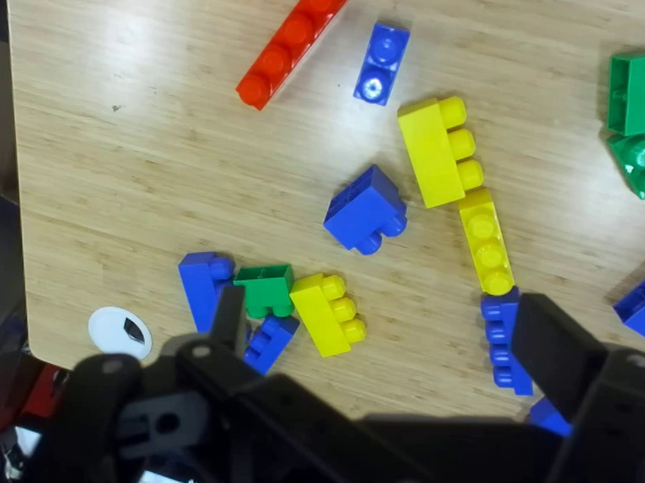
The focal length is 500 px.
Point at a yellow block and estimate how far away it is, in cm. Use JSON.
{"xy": [437, 148], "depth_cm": 46.0}
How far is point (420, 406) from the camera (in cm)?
65.3
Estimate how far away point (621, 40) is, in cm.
42.0
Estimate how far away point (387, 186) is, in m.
0.495
